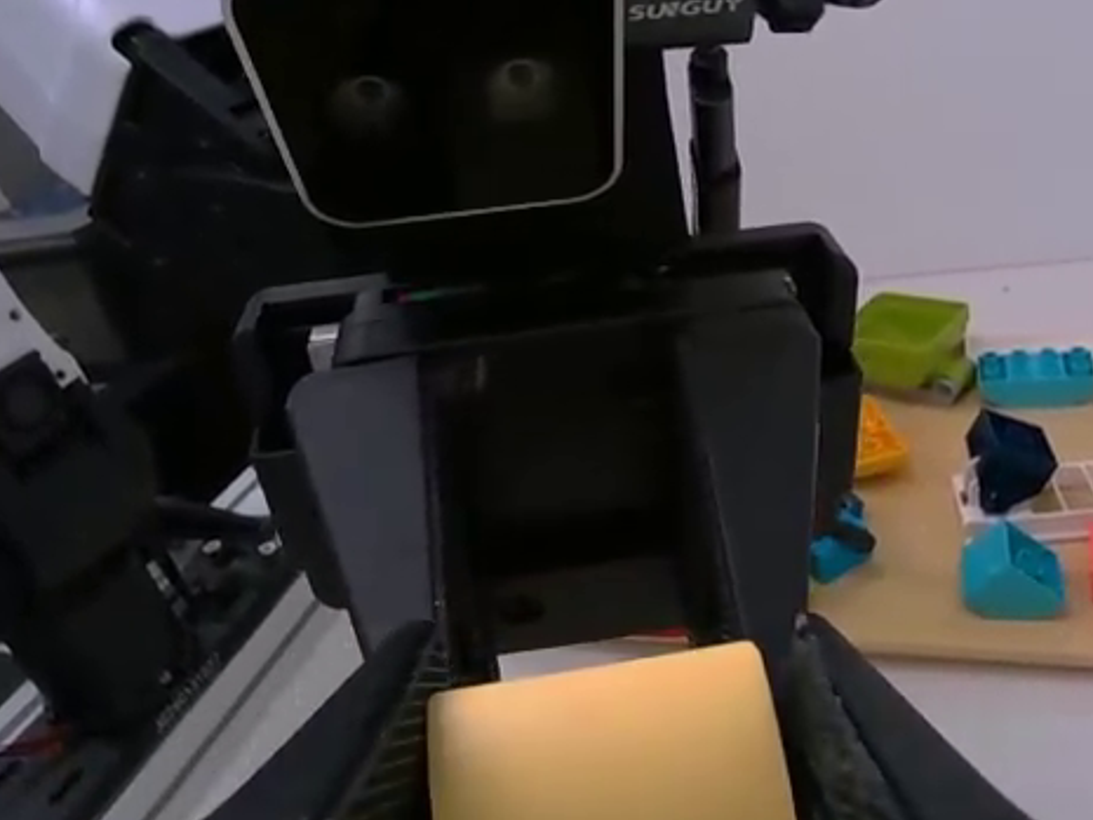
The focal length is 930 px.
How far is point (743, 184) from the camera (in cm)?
74.4
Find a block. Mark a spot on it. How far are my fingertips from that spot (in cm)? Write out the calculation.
Where the fingertips would meet: at (613, 668), depth ≈ 9.5 cm
Block: at (617, 769), depth ≈ 8.2 cm
Forward = object depth - fingertip depth = 8.2 - 9.5 = -1.3 cm
Right of the fingertips ≈ 0.0 cm
Down from the fingertips ≈ 0.4 cm
Straight-line distance = √(forward² + right² + down²) = √((-1.3)² + 0.0² + 0.4²) = 1.4 cm
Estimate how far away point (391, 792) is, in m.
0.07
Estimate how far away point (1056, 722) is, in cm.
35.8
